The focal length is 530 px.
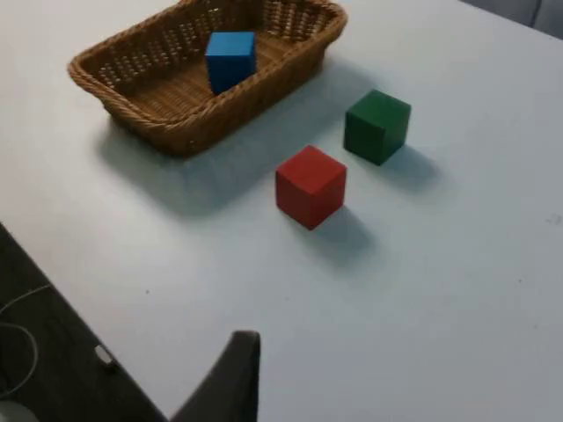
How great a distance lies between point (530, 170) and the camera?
561 mm

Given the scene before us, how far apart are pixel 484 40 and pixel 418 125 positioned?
0.210 meters

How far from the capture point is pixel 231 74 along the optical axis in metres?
0.620

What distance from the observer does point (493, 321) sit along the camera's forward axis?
0.445 m

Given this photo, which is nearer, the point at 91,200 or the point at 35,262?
the point at 35,262

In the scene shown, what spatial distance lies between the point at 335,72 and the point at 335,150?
0.150 metres

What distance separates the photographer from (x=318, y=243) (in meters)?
0.504

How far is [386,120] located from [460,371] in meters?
0.255

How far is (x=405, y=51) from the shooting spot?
0.713 metres

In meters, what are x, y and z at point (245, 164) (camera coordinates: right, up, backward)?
(-0.038, 0.067, -0.579)

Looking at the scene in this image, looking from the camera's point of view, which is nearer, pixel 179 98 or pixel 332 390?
pixel 332 390

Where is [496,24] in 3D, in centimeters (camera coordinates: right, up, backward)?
(30.0, 28.2, -75.2)

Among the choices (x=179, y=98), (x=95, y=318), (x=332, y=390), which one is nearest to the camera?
(x=332, y=390)

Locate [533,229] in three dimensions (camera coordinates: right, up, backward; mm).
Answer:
(238, -2, -509)

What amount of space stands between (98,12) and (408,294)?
63.5cm

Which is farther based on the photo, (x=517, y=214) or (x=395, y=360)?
(x=517, y=214)

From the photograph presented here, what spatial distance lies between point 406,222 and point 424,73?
10.09 inches

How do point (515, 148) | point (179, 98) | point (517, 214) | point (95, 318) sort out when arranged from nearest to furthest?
point (95, 318) → point (517, 214) → point (515, 148) → point (179, 98)

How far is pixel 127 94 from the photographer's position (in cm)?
65.1

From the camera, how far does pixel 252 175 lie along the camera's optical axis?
568mm

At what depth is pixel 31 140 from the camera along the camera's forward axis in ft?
2.017

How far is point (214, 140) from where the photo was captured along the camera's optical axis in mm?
596

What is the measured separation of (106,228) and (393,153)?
30.8cm
